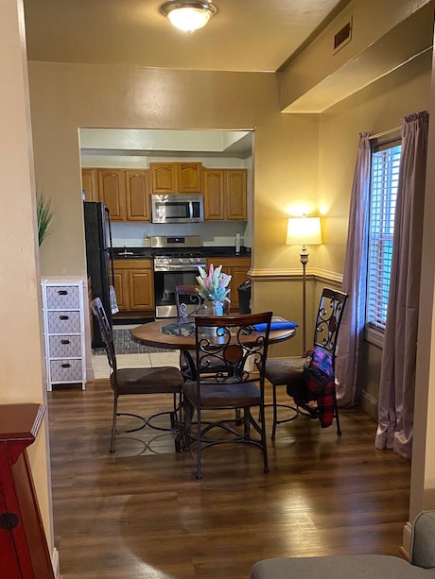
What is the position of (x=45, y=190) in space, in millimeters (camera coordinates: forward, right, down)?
(5107, -1500, -863)

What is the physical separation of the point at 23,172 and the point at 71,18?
2.25 metres

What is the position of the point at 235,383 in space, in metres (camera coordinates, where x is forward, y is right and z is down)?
(3.47, 0.11, 0.58)

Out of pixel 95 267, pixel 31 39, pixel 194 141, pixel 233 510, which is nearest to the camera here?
pixel 233 510

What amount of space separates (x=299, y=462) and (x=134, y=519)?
45.6 inches

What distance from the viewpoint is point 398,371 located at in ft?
11.9

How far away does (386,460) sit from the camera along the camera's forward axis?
11.5ft

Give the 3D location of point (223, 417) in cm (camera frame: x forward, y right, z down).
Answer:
(426, 5, 96)

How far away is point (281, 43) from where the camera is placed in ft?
14.4

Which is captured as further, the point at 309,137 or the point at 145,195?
the point at 145,195

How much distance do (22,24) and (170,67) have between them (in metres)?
3.11

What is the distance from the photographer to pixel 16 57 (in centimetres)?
201

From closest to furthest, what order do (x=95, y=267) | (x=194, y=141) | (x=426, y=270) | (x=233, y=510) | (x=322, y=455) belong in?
(x=426, y=270) < (x=233, y=510) < (x=322, y=455) < (x=95, y=267) < (x=194, y=141)

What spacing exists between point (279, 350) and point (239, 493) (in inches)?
104

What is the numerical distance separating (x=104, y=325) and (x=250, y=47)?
2.42 meters

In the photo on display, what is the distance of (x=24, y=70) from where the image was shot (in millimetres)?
2073

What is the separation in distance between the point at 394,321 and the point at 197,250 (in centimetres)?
535

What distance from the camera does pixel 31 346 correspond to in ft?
6.92

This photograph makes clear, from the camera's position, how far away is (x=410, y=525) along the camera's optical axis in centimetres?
248

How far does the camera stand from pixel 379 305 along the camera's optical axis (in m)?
4.28

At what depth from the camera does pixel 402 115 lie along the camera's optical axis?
382cm

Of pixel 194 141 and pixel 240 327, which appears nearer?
pixel 240 327

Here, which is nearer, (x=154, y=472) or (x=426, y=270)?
(x=426, y=270)
